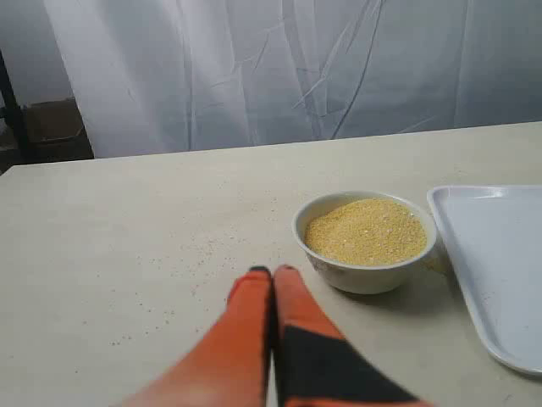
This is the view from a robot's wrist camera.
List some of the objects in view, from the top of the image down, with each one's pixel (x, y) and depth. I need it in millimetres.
- translucent plastic sheet: [146, 76], 758 mm
- yellow grain: [370, 231], 387 mm
- white tray: [492, 236], 435 mm
- white bowl: [363, 280], 341 mm

